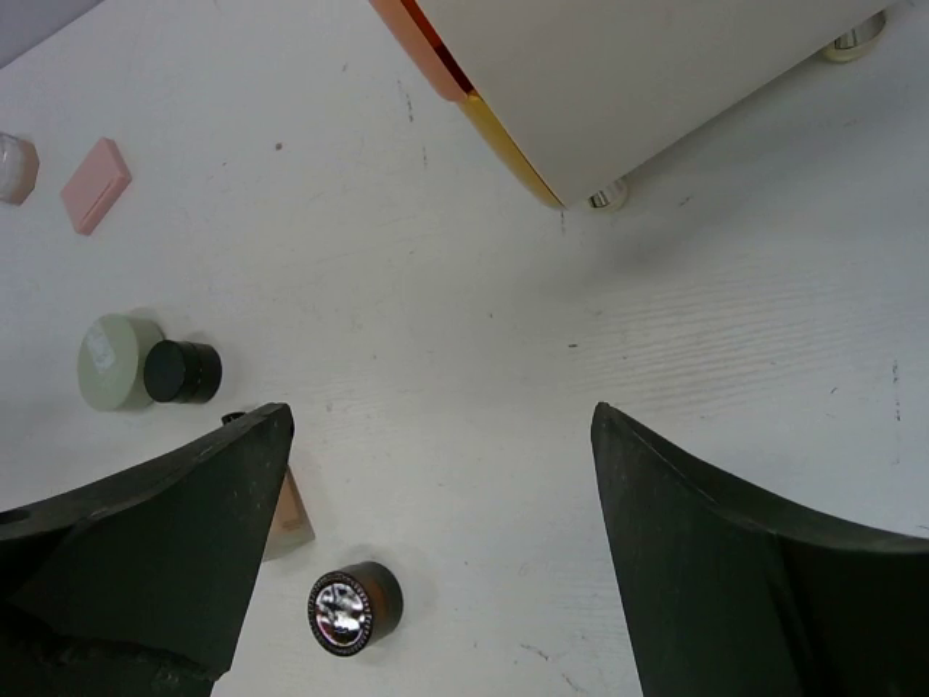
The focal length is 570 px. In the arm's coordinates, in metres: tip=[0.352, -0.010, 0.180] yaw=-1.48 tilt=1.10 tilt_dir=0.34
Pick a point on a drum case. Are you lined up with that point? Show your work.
Drum case: pixel (639, 74)
Spot straight below the gripper: (595, 433)
Gap right in the image ≈ 0.053 m
Gap up in the image ≈ 0.093 m
Image right, in the arm's axes = (cos(yaw), sin(yaw)) = (cos(-1.48), sin(-1.48)) = (0.091, -0.996)
Image up, in the arm's axes = (-sin(yaw), cos(yaw)) = (0.996, 0.091)
Move = gap right × image right + gap up × image up = 0.053 × (0.091, -0.996) + 0.093 × (0.996, 0.091) = (0.097, -0.044) m
New position = tip + move = (0.352, -0.010) + (0.097, -0.044) = (0.449, -0.054) m
Length of the move = √(0.097² + (-0.044)²) = 0.107 m
Lined up (within 0.02 m)? 0.107 ≥ 0.02, so no
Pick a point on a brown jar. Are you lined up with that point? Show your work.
Brown jar: pixel (352, 607)
Spot straight below the gripper: (595, 433)
Gap right in the image ≈ -0.130 m
Gap up in the image ≈ -0.096 m
Image right, in the arm's axes = (cos(yaw), sin(yaw)) = (cos(-1.48), sin(-1.48)) = (0.091, -0.996)
Image up, in the arm's axes = (-sin(yaw), cos(yaw)) = (0.996, 0.091)
Move = gap right × image right + gap up × image up = -0.130 × (0.091, -0.996) + (-0.096) × (0.996, 0.091) = (-0.107, 0.121) m
New position = tip + move = (0.352, -0.010) + (-0.107, 0.121) = (0.245, 0.111) m
Length of the move = √((-0.107)² + 0.121²) = 0.162 m
Lined up (within 0.02 m)? 0.162 ≥ 0.02, so no
